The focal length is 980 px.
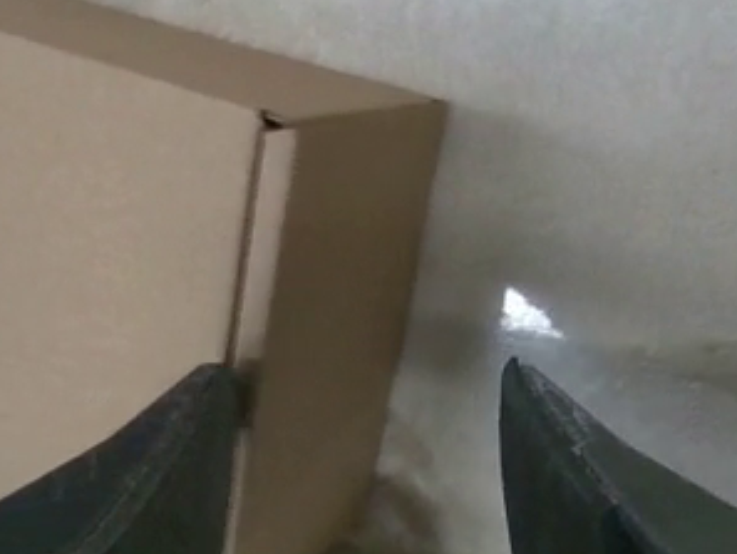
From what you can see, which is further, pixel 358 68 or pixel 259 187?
pixel 358 68

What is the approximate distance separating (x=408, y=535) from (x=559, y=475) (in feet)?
0.359

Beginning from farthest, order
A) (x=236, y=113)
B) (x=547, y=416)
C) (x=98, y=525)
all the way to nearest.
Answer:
1. (x=236, y=113)
2. (x=547, y=416)
3. (x=98, y=525)

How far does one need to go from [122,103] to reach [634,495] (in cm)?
9.8

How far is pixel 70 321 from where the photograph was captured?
16.8 centimetres

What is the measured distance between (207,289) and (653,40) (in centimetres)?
8.2

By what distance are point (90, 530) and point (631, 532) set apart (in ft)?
0.150

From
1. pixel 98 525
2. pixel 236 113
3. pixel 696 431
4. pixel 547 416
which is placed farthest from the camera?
pixel 696 431

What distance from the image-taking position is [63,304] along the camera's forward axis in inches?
6.60

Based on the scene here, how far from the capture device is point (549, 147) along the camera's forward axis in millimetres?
172

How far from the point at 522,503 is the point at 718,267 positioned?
6.0 centimetres

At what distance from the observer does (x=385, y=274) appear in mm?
179

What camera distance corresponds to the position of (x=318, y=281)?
158 millimetres

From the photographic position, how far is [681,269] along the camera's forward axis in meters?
0.164

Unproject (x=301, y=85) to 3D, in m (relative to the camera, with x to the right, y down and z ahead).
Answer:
(-0.011, -0.033, 0.166)

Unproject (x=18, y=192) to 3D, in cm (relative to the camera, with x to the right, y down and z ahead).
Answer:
(-6.0, -1.5, 16.8)

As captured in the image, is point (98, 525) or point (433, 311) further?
point (433, 311)

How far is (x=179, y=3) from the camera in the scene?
207 mm

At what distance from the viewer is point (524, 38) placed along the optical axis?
0.170 meters

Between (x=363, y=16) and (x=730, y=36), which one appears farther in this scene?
(x=363, y=16)

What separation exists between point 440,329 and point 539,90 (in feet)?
0.164

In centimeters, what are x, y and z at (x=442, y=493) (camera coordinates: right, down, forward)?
(1.5, 4.4, 19.9)

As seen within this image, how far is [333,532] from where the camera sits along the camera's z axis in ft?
0.654
